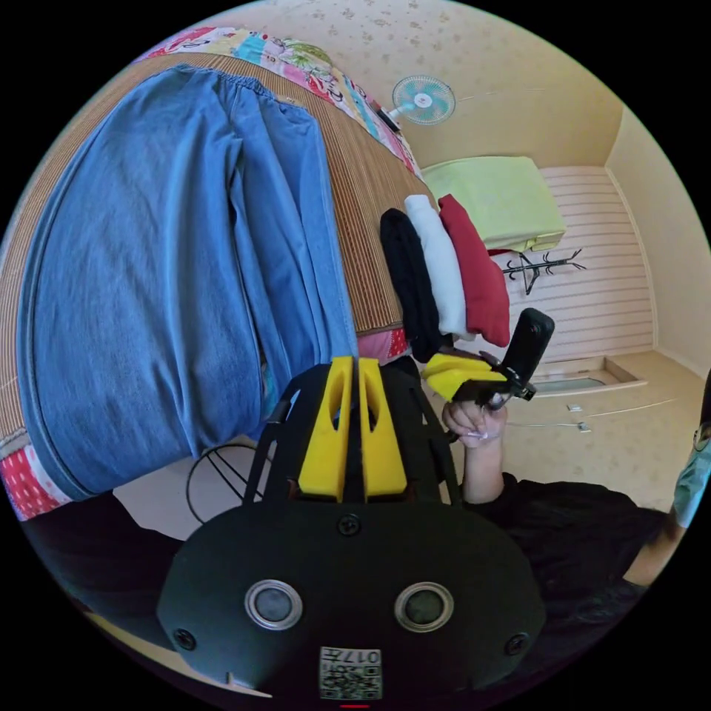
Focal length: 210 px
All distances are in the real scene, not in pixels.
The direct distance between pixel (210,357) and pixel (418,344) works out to 0.41 m.
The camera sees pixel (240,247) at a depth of 0.17 m.
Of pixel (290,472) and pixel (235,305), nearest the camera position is pixel (290,472).
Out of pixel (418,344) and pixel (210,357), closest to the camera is pixel (210,357).
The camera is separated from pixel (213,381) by 0.15 m.
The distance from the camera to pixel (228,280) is 0.16 m.
